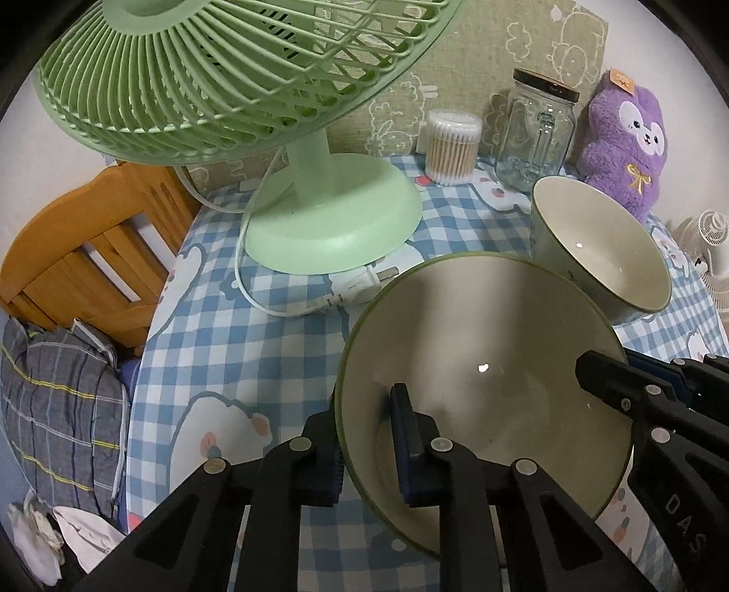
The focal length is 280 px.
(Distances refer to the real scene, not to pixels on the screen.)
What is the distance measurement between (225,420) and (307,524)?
8.0 centimetres

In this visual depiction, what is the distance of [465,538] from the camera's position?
43mm

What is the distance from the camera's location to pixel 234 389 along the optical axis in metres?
0.160

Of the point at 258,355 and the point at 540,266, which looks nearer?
the point at 540,266

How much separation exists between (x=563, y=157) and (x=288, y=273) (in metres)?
0.300

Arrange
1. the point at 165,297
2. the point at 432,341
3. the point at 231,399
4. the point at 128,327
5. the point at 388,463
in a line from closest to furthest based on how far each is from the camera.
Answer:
1. the point at 388,463
2. the point at 432,341
3. the point at 231,399
4. the point at 165,297
5. the point at 128,327

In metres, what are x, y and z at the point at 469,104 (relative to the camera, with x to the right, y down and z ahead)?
(0.119, -0.250, 0.242)

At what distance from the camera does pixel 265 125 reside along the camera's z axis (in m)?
0.099

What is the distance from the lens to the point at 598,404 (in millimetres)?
92

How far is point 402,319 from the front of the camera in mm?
118

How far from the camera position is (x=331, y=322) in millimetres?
183

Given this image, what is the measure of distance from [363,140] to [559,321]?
28.7 centimetres

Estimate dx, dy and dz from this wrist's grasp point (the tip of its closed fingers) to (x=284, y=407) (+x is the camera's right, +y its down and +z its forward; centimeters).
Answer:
(-4.8, 1.7, 2.3)

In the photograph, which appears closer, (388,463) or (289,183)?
(388,463)

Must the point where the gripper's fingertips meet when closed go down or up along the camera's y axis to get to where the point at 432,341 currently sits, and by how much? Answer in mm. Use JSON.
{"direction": "up", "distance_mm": 23}

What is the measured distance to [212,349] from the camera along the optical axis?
6.91 inches

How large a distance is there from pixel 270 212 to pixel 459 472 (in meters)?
0.232

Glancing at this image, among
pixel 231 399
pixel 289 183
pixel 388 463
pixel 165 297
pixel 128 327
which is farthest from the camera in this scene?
pixel 128 327

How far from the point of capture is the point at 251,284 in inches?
8.04

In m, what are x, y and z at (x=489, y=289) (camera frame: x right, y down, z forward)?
(0.058, -0.014, 0.125)

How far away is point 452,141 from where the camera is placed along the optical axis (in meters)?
0.219

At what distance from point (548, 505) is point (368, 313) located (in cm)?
8.8

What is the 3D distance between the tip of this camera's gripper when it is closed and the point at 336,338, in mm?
55

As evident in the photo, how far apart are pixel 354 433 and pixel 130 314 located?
636 mm

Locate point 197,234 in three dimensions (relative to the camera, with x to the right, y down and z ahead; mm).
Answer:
(-180, -88, 247)

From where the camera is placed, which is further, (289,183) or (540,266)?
(289,183)

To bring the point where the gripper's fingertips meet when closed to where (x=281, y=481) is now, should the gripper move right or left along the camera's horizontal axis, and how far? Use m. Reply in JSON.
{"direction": "left", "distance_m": 0.022}
